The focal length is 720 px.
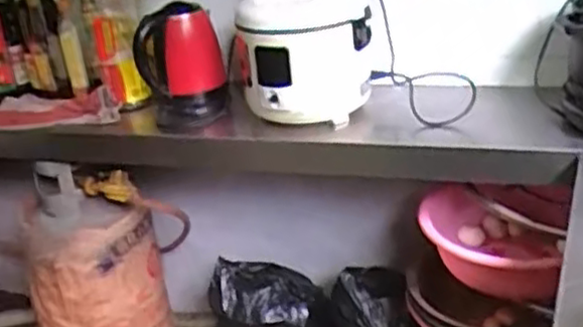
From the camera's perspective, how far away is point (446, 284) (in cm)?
143.4

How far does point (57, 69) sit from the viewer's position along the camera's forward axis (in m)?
1.763

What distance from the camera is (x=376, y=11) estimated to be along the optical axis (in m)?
1.429

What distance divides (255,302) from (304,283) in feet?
0.555

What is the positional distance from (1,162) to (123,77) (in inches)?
13.24

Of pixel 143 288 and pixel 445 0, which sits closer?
pixel 445 0

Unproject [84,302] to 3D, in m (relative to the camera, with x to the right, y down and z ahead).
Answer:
(-0.475, 0.318, 1.658)

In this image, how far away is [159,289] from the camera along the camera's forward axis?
1.743 metres

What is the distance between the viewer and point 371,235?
1.874m

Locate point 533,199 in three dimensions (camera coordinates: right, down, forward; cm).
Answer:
(44.5, 6.7, 131.8)

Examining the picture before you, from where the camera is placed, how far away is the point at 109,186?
1633 mm

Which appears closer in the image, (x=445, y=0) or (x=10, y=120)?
(x=445, y=0)

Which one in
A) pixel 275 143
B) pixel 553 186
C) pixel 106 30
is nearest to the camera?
pixel 553 186

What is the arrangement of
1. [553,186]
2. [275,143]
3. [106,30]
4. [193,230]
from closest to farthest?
[553,186] < [275,143] < [106,30] < [193,230]

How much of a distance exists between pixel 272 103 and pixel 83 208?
0.587 m

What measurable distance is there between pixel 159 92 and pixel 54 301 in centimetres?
55.1

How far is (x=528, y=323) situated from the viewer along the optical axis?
1387 millimetres

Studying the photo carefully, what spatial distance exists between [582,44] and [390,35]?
378 mm

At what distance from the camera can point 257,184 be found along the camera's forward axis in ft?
5.293

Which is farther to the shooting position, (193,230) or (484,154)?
(193,230)

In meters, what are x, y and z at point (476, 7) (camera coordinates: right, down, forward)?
(0.388, -0.326, 1.482)

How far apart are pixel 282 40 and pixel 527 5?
52.6cm

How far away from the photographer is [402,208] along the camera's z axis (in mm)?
1686
